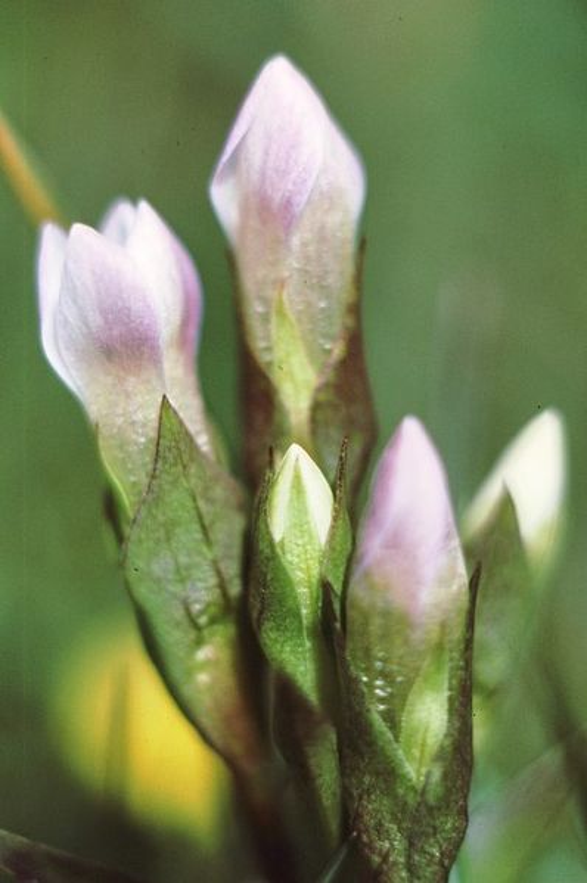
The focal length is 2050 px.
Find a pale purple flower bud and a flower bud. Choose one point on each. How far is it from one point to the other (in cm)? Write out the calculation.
Pale purple flower bud: pixel (409, 594), depth ≈ 8.3 cm
Flower bud: pixel (291, 230), depth ≈ 9.0 cm
Difference in the image plane ≈ 1.6 cm
Depth difference = 9.0 - 8.3 = 0.7 cm
Total distance = √(difference in the image plane² + depth difference²) = √(1.6² + 0.7²) = 1.7 cm
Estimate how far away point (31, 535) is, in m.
0.124
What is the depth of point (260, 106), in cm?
8.9
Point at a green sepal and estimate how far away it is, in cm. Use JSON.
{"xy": [192, 587], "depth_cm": 8.9}
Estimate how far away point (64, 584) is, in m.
0.123
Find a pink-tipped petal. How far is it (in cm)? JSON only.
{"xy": [410, 525], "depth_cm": 8.2}
